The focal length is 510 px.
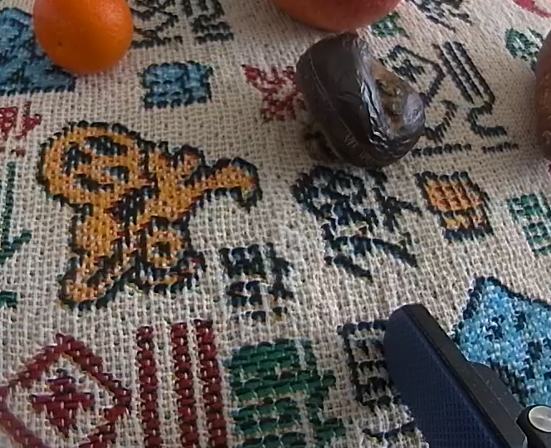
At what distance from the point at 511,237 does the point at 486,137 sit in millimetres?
38

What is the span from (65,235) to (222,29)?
0.092 meters

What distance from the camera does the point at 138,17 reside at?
16.8 centimetres

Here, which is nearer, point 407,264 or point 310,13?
point 407,264

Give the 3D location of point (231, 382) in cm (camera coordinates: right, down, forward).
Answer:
(-0.8, 3.5, 10.8)

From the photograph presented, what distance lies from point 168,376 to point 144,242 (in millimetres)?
34

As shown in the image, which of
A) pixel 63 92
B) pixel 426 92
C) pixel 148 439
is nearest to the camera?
pixel 148 439

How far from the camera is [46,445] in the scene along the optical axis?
0.093 meters

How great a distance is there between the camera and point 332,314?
4.72 inches

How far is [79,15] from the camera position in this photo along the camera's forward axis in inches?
5.04

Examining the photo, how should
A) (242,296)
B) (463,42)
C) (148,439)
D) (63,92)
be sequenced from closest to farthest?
1. (148,439)
2. (242,296)
3. (63,92)
4. (463,42)

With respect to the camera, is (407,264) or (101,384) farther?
(407,264)

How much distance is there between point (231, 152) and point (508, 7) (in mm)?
167

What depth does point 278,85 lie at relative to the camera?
6.30 inches

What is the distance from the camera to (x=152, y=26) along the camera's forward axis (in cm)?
16.6

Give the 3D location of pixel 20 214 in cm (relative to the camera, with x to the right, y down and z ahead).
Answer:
(-6.5, -0.1, 12.0)

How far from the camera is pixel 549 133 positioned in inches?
5.53

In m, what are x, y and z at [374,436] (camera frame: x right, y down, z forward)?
(0.024, 0.047, 0.106)

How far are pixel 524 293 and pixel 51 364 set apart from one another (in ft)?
0.402

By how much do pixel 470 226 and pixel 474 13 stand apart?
115mm

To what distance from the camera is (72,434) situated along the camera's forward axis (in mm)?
96

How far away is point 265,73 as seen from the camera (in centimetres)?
16.1

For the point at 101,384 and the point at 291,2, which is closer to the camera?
the point at 101,384
